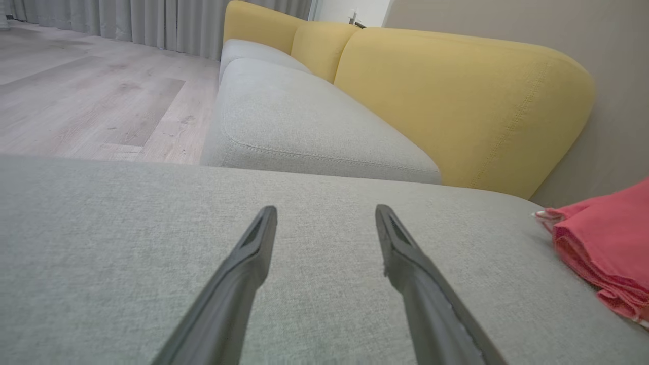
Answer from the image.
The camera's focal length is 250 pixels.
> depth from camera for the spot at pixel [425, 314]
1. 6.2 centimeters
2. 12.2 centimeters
1. 6.2 centimeters
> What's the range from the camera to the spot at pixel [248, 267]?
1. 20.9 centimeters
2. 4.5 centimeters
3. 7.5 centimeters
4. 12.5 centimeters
3. 7.5 centimeters
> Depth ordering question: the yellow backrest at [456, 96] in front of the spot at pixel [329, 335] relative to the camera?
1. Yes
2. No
2. No
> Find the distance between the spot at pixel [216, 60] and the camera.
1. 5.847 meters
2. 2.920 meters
2. 2.920 meters
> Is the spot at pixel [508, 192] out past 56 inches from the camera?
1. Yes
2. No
2. No
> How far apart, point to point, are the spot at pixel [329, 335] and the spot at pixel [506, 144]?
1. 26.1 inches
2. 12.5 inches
1. 26.1 inches
